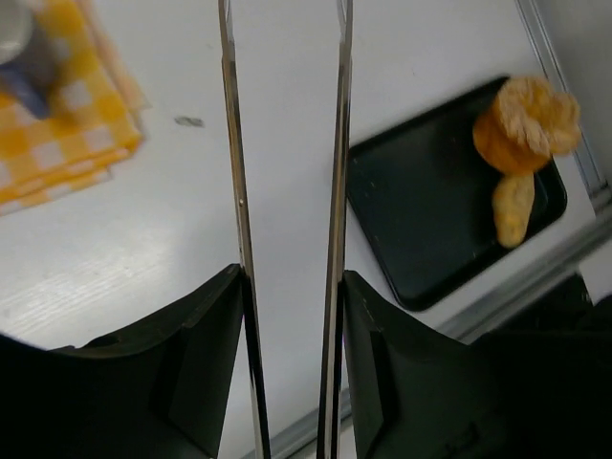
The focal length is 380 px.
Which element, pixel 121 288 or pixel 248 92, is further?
pixel 248 92

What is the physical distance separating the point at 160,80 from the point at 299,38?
18.4 centimetres

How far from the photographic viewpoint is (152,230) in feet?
1.377

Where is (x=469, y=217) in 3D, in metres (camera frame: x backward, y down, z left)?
(-0.550, -0.023, -0.241)

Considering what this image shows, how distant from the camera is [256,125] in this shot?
0.460m

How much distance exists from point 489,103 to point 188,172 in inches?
17.74

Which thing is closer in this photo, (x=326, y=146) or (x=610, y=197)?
(x=326, y=146)

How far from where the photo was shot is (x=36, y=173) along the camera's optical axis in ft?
1.231

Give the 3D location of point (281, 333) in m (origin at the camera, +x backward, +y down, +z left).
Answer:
(-0.461, 0.123, 0.030)

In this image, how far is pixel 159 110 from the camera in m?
0.426

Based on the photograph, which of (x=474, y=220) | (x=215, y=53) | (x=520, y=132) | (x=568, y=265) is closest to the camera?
(x=215, y=53)

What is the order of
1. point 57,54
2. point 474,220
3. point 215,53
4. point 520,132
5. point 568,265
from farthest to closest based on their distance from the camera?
point 568,265, point 474,220, point 520,132, point 215,53, point 57,54

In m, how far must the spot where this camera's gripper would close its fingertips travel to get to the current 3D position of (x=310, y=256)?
0.327

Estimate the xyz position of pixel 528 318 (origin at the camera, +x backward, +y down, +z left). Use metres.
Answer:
(-0.567, 0.131, -0.338)

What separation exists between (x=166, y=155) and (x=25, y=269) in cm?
18.6

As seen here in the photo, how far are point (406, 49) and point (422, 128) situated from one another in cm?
11.5

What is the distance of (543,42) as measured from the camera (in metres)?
0.608

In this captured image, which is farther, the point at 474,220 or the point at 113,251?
the point at 474,220

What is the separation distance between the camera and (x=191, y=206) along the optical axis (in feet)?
1.423

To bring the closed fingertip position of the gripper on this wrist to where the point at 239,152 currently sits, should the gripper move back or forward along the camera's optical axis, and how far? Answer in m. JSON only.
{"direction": "forward", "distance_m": 0.298}

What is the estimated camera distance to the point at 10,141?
0.373 metres

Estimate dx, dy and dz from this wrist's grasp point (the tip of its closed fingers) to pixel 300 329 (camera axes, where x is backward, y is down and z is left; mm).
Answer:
(-320, 104, 1)

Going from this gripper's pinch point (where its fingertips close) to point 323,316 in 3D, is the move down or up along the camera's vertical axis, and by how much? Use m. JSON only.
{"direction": "down", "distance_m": 0.089}

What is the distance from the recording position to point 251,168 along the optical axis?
0.457 m

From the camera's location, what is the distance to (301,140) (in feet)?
1.565

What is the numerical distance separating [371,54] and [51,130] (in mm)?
399

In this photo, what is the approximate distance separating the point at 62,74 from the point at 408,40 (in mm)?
438
